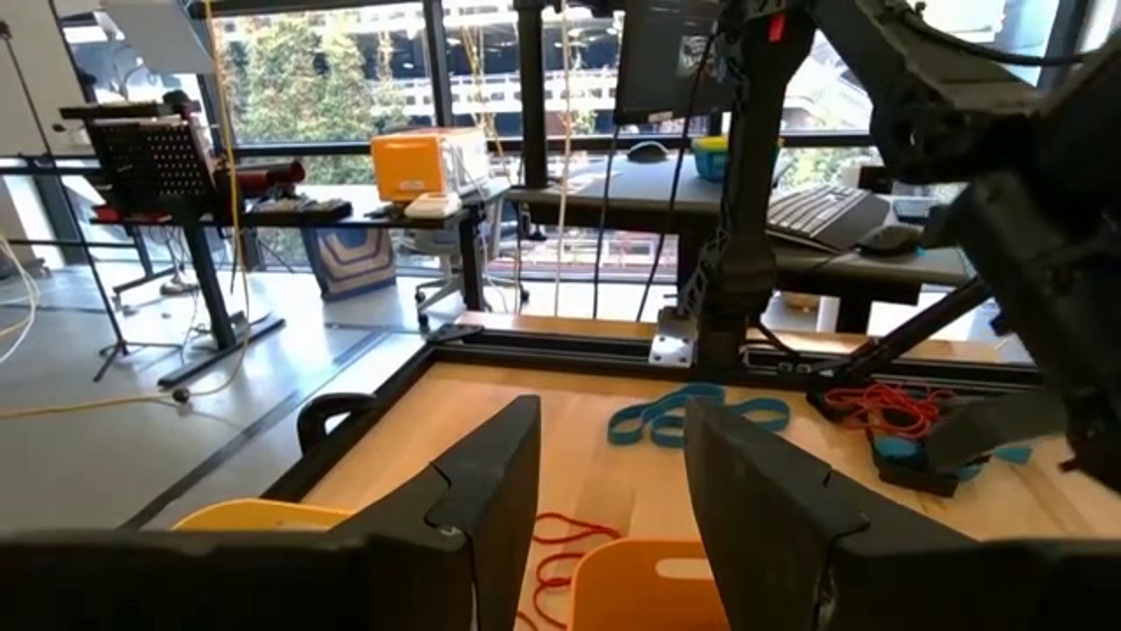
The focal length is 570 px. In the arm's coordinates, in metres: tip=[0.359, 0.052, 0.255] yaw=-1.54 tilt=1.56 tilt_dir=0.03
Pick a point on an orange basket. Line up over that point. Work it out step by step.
Orange basket: at (643, 588)
Where the gripper would land: below the picture
Offset right in the picture ≈ 0.029 m
Offset up in the picture ≈ 0.160 m
Picture right, in the arm's axes = (cos(yaw), sin(yaw)) = (cos(-1.54), sin(-1.54)) = (0.031, -1.000)
Picture up, in the arm's axes = (-sin(yaw), cos(yaw)) = (1.000, 0.031)
Move = offset right * picture right + offset up * picture up = 0.029 * (0.031, -1.000) + 0.160 * (1.000, 0.031) = (0.161, -0.024) m
New position = tip + move = (0.359, 0.052) + (0.161, -0.024) = (0.520, 0.028) m
Length of the move = sqrt(0.161^2 + (-0.024)^2) = 0.163 m
Lined up already (within 0.02 m)? 0.163 >= 0.02, so no
